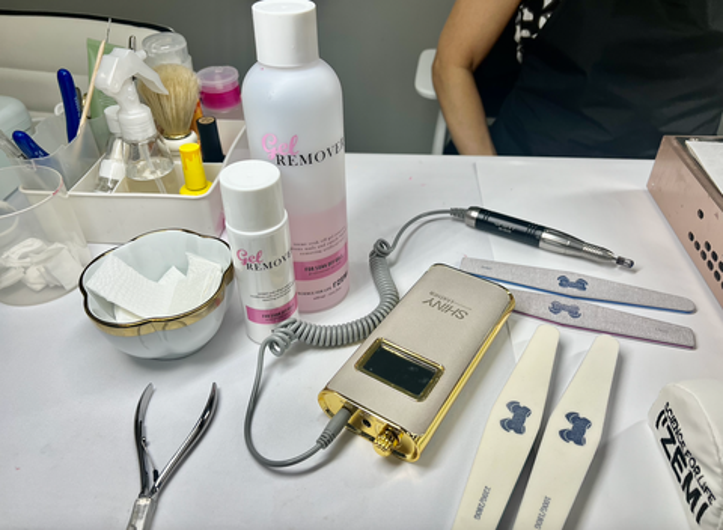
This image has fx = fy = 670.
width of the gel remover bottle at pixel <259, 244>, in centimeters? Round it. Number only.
4

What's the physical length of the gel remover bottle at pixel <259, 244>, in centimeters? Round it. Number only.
11

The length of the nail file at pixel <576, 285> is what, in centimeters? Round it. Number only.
19

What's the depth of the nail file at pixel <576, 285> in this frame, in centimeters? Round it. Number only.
54

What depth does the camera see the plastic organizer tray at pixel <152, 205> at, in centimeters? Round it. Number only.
55

